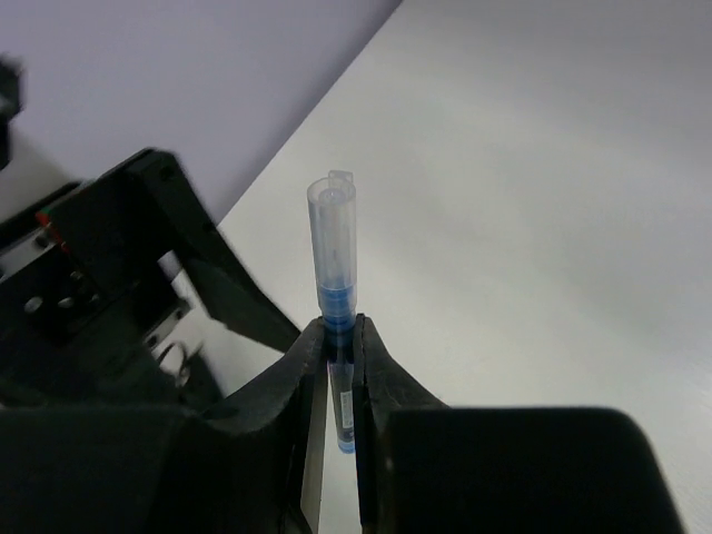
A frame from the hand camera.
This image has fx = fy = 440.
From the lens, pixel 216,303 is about 23.3 centimetres away.
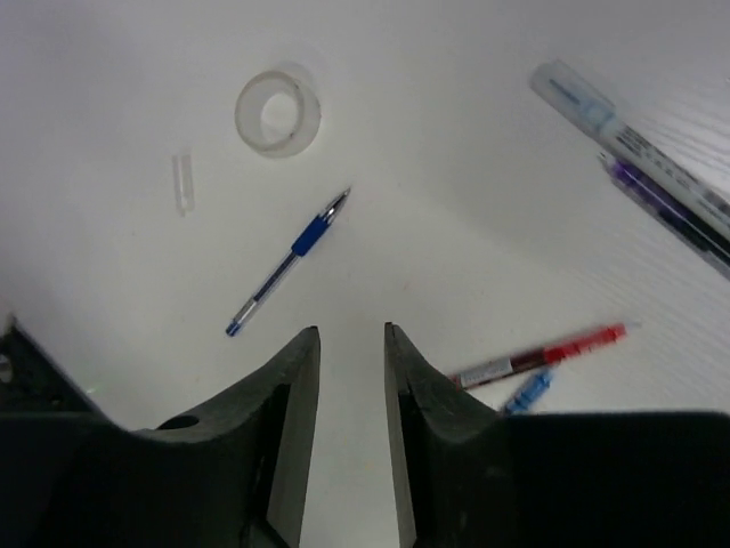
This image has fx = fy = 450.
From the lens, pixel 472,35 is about 23.7 centimetres away.
